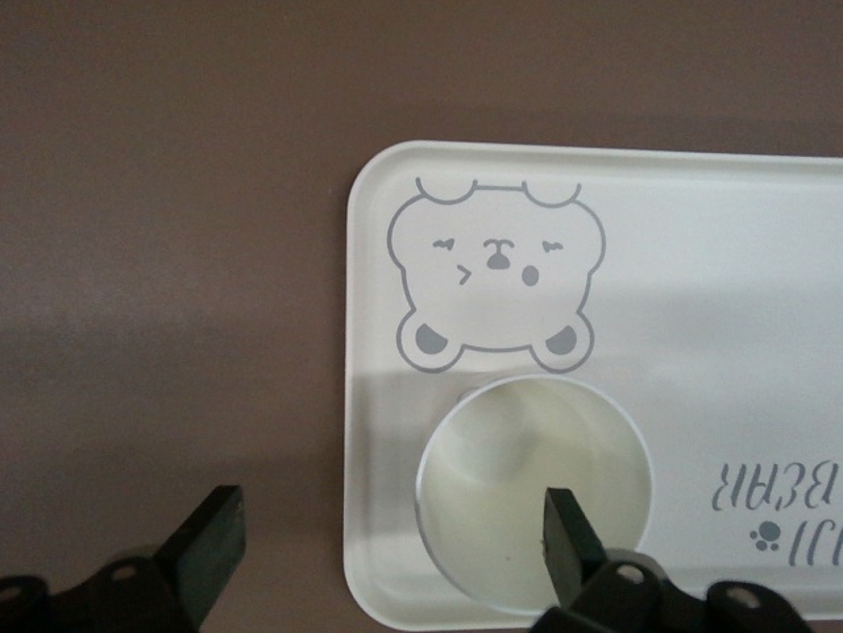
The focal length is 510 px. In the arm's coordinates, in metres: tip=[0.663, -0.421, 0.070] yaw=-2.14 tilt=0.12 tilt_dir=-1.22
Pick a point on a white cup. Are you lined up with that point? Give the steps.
White cup: at (522, 435)
Where the gripper would land: (392, 457)
Offset right in the image ~ 0.063 m
Offset up in the image ~ 0.008 m
Image right, in the arm's axes = (cos(yaw), sin(yaw)) = (cos(-2.14), sin(-2.14)) = (-0.539, -0.842)
Image up, in the arm's axes = (-sin(yaw), cos(yaw)) = (0.842, -0.539)
Move = offset right * image right + offset up * image up = 0.063 * (-0.539, -0.842) + 0.008 * (0.842, -0.539) = (-0.027, -0.057) m
New position = tip + move = (0.663, -0.421) + (-0.027, -0.057) = (0.636, -0.478) m
Length of the move = sqrt((-0.027)**2 + (-0.057)**2) = 0.063 m
Lined up (within 0.02 m)? 0.063 >= 0.02, so no
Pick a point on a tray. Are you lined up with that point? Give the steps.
Tray: at (692, 303)
Where the gripper would land: (392, 457)
Offset right in the image ~ 0.148 m
Offset up in the image ~ 0.070 m
Image right, in the arm's axes = (cos(yaw), sin(yaw)) = (cos(-2.14), sin(-2.14)) = (-0.539, -0.842)
Image up, in the arm's axes = (-sin(yaw), cos(yaw)) = (0.842, -0.539)
Move = offset right * image right + offset up * image up = 0.148 * (-0.539, -0.842) + 0.070 * (0.842, -0.539) = (-0.021, -0.162) m
New position = tip + move = (0.663, -0.421) + (-0.021, -0.162) = (0.642, -0.583) m
Length of the move = sqrt((-0.021)**2 + (-0.162)**2) = 0.163 m
Lined up (within 0.02 m)? 0.163 >= 0.02, so no
